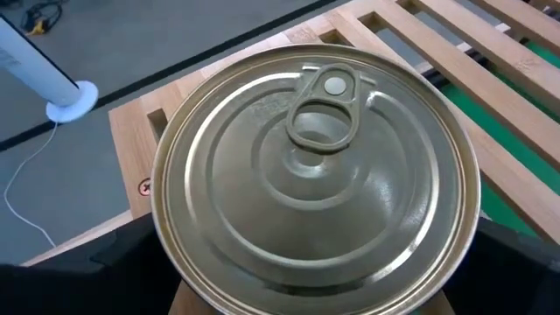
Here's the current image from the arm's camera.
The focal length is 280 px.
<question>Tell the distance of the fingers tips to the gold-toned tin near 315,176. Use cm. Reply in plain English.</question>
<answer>The separation between the fingertips and the gold-toned tin near 315,176 measures 3.2 cm.</answer>
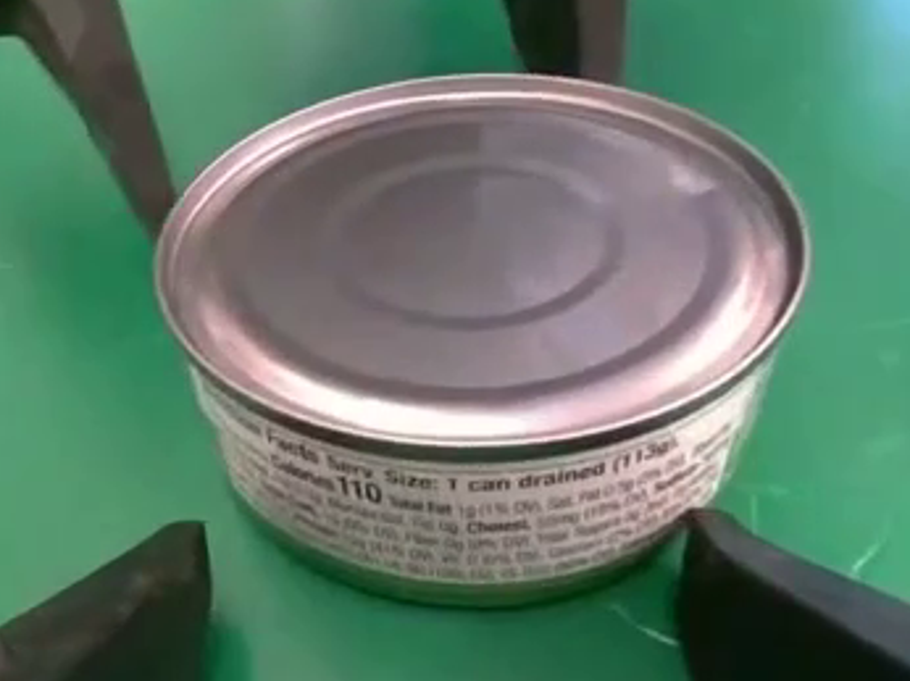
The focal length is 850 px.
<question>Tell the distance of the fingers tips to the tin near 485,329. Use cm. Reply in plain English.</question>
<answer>The separation between the fingertips and the tin near 485,329 measures 3.1 cm.</answer>
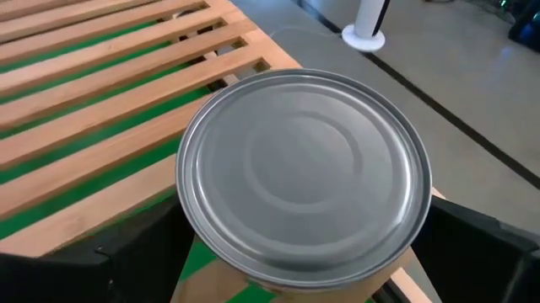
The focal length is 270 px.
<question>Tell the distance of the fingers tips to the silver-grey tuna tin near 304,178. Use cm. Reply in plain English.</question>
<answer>The separation between the fingertips and the silver-grey tuna tin near 304,178 measures 2.3 cm.</answer>
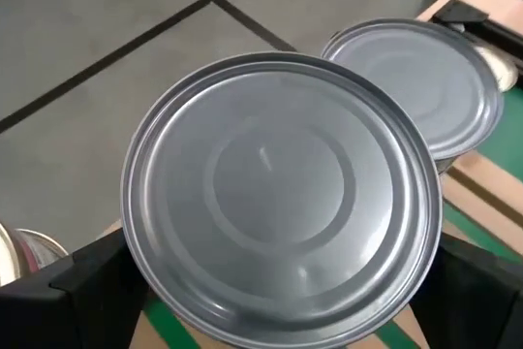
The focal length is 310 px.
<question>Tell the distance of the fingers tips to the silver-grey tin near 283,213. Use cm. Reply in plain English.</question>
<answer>The separation between the fingertips and the silver-grey tin near 283,213 measures 3.0 cm.</answer>
